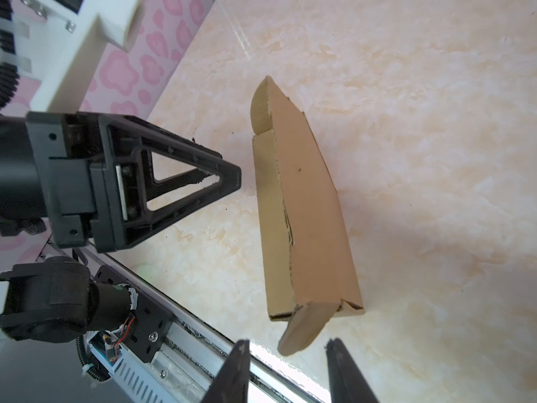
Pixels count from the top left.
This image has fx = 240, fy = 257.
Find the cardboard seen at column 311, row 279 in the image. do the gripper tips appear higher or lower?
Lower.

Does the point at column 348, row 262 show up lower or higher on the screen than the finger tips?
Higher.

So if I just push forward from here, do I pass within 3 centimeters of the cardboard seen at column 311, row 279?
Yes.

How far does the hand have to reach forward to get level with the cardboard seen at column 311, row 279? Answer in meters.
Approx. 0.040 meters.

